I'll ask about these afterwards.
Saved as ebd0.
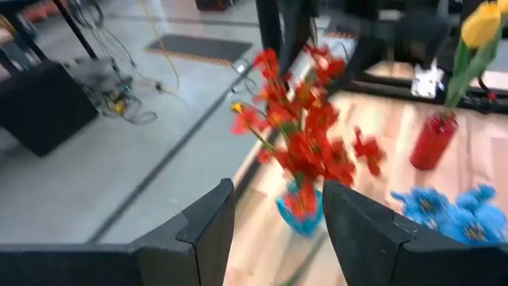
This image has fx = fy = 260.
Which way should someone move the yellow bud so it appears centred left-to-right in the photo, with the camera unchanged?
left
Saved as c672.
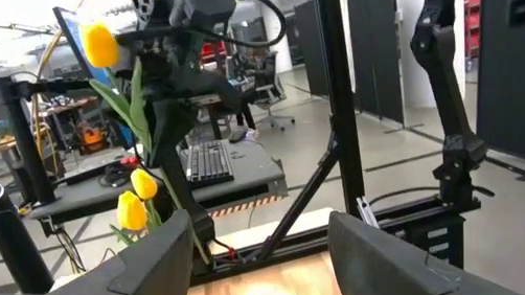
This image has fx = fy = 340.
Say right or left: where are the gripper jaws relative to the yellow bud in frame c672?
right
